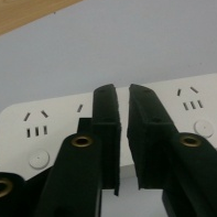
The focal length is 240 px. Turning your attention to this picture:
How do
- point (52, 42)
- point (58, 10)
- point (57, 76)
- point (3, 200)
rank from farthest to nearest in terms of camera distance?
1. point (58, 10)
2. point (52, 42)
3. point (57, 76)
4. point (3, 200)

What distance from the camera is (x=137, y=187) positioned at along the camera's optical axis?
192 millimetres

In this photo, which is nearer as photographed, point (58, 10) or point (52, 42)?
point (52, 42)

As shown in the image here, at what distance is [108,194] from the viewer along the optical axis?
0.620ft

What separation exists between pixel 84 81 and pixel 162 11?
0.481 feet

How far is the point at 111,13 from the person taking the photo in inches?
12.02

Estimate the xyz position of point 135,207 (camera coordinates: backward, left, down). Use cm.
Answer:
(-18.4, -2.1, 7.7)

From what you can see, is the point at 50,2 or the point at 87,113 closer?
the point at 87,113

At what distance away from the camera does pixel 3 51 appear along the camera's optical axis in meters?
0.267

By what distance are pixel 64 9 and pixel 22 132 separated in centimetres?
19.3

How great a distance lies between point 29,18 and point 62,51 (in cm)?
8.4

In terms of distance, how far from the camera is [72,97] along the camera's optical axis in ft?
0.654

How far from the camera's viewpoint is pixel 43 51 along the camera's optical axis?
26.9 cm

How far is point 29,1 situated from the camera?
0.334 metres

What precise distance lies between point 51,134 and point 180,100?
0.355 ft

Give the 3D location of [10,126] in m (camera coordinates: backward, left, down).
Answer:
(-0.183, 0.076, 0.014)

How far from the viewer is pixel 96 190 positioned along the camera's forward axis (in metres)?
0.057
